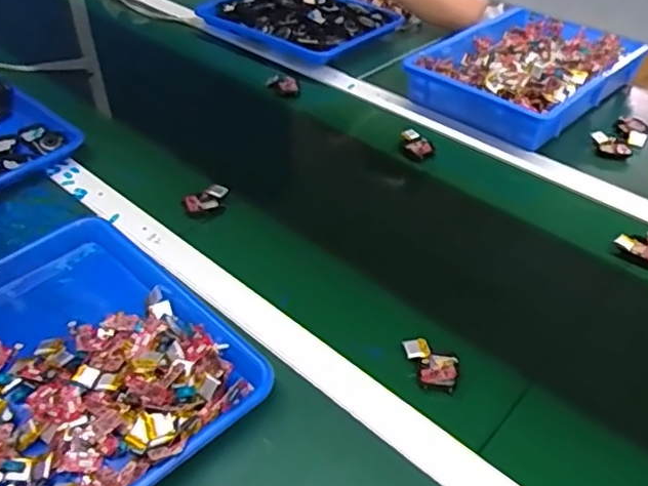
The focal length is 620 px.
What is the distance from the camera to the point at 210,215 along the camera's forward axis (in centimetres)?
74.6

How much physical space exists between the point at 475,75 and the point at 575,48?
233 millimetres

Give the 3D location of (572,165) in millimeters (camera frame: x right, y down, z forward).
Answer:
(329, -103, 816)

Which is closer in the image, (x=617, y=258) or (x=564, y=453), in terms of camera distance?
(x=564, y=453)

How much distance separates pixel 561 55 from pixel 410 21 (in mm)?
273

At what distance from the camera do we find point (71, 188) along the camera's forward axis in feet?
2.64

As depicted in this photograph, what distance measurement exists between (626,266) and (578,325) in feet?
0.28

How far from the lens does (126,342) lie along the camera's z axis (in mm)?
571

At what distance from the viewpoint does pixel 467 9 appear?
108.5cm

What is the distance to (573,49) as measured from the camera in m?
1.00

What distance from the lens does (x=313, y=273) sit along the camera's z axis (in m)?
0.75

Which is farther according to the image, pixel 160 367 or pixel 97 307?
pixel 97 307

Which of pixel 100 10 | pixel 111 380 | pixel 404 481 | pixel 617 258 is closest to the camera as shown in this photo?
pixel 404 481

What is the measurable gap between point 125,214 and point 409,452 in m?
0.44

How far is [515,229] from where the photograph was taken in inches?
30.08

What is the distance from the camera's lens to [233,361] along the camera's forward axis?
1.821 ft

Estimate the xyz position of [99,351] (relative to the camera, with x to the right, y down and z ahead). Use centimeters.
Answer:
(-20.2, 9.8, 56.4)

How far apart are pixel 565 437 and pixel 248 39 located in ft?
2.63

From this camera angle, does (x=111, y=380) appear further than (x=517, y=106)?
No

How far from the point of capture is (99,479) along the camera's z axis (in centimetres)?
49.1

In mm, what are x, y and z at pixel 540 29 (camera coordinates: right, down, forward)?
(359, -353, 1020)

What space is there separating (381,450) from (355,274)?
29.7cm

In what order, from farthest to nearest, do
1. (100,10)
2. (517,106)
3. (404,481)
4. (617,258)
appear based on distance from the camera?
1. (100,10)
2. (517,106)
3. (617,258)
4. (404,481)
